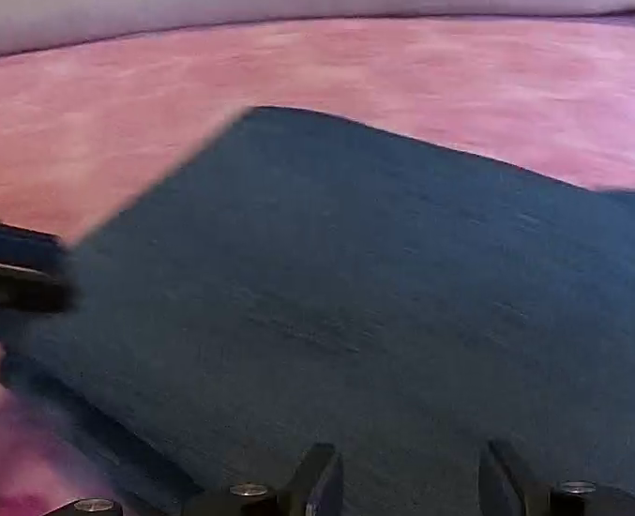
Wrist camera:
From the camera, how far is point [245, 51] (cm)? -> around 72.4 centimeters
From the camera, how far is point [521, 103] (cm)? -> around 55.6 centimeters
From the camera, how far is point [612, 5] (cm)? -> around 75.8 centimeters
